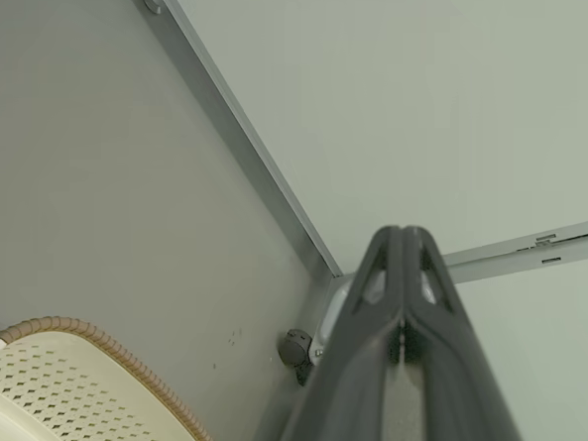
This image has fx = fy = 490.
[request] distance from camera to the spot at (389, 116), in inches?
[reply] Roughly 29.6 in.
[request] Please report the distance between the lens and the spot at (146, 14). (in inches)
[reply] Close to 31.7 in.
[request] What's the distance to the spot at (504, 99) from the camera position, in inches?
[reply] 26.7 in, roughly.
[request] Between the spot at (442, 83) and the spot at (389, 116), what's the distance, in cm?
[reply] Best guess: 9.9 cm.
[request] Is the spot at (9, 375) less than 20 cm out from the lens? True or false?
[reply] false
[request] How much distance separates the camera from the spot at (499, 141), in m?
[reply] The camera is 0.719 m from the spot at (499, 141).
